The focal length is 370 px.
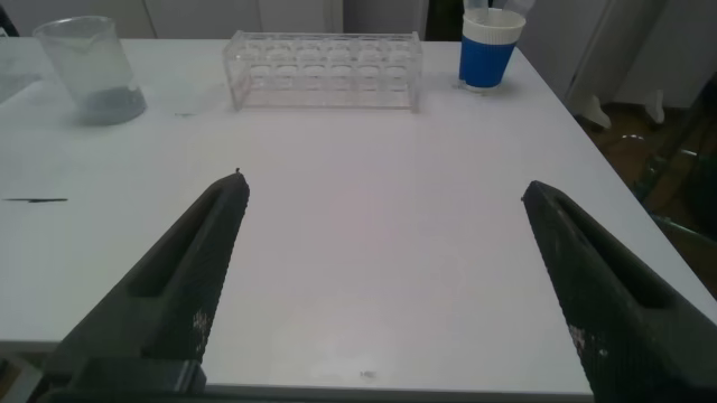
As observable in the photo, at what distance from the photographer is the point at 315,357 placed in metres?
0.244

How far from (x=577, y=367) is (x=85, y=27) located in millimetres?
583

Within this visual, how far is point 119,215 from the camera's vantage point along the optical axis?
0.337 metres

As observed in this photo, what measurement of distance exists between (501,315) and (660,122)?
195.7 cm

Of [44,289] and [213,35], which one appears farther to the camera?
[213,35]

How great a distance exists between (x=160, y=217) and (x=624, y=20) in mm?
1791

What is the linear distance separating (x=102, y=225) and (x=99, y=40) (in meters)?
0.213

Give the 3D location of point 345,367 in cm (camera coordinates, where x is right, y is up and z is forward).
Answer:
(-0.7, -10.7, 23.9)

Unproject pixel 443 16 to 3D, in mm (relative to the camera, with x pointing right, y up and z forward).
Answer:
(602, 1304, 2492)

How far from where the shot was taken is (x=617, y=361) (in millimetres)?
76

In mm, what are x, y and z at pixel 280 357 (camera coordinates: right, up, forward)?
(-50, -103, 244)

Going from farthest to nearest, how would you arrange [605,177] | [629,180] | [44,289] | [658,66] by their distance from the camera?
[658,66], [629,180], [605,177], [44,289]

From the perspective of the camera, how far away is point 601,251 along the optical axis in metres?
0.091

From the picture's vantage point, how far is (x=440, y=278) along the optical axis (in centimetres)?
28.8

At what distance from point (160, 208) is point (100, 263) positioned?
0.226 ft

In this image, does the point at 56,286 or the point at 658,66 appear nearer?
the point at 56,286

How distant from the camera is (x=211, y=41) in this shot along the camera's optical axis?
634 mm

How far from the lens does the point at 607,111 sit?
70.10 inches

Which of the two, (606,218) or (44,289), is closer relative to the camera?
(44,289)

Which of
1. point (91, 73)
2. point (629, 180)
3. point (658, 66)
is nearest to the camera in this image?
point (91, 73)

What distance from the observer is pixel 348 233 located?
321mm

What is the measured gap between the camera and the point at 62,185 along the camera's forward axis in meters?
0.367

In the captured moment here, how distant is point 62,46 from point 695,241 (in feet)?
5.547
